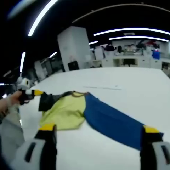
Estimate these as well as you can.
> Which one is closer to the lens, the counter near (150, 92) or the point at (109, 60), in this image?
the counter near (150, 92)
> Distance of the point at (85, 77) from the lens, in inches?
approximately 32.7 in
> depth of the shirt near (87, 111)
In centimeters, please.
approximately 31.2 cm
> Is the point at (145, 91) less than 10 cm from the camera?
no
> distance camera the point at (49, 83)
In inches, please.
approximately 45.1 in
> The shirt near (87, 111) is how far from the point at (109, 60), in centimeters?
approximately 223.7 cm
